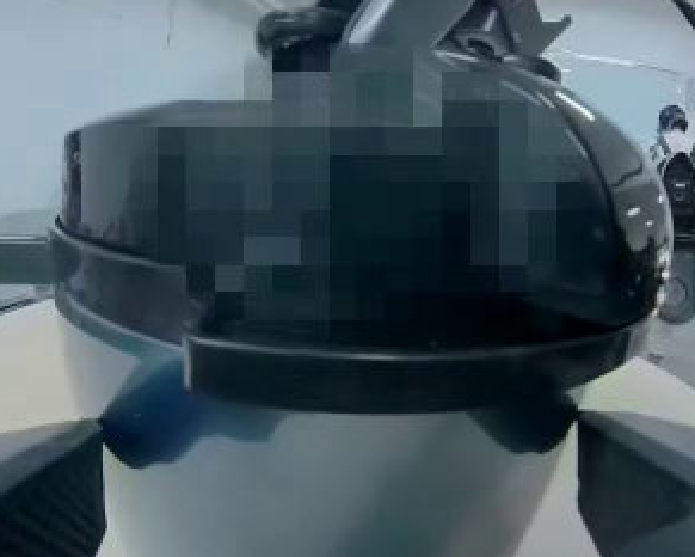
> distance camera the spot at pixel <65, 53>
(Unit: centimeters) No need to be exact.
Looks like 202 centimeters.
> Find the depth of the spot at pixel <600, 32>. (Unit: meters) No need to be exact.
Depth: 2.61 meters.
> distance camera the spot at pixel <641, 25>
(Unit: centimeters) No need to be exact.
Its depth is about 241 centimeters.
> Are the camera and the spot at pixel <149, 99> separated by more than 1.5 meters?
Yes
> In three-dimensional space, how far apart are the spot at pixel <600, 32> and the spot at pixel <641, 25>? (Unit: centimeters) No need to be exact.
roughly 45 centimeters
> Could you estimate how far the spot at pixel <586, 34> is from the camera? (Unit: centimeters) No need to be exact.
The depth is 267 centimeters.
